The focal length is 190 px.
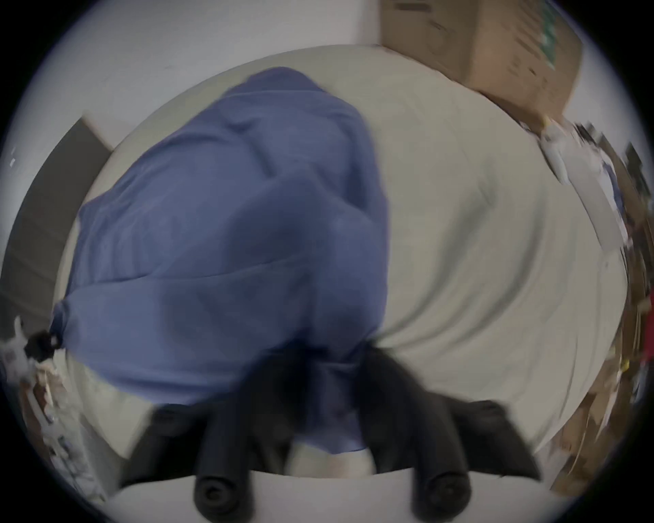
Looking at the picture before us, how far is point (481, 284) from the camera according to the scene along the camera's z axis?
0.10 meters

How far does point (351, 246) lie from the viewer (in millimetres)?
106

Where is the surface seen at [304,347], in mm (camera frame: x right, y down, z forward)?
(-12, 47, 98)

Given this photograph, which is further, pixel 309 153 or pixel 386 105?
pixel 386 105

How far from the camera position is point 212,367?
0.307ft

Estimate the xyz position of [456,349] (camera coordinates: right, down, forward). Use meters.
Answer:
(0.077, 0.052, 0.092)

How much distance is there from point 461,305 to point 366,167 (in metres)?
0.12

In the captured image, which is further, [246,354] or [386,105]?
[386,105]

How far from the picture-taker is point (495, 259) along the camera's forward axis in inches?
4.23

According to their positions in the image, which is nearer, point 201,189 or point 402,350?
point 402,350

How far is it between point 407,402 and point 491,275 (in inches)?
4.30

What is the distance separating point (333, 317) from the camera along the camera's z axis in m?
0.10

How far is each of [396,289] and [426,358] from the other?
0.147ft

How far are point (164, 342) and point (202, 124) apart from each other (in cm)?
24.2

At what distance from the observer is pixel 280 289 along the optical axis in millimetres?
109

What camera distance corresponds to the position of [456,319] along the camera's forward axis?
98mm

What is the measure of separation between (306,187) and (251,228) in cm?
4.5

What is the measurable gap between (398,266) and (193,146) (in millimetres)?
243

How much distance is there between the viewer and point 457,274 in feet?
0.35

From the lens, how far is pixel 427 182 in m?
0.13

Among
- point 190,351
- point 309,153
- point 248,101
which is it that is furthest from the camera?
point 248,101

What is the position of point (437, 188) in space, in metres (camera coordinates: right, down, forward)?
(0.087, -0.058, 0.130)

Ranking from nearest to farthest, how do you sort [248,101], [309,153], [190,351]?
[190,351]
[309,153]
[248,101]
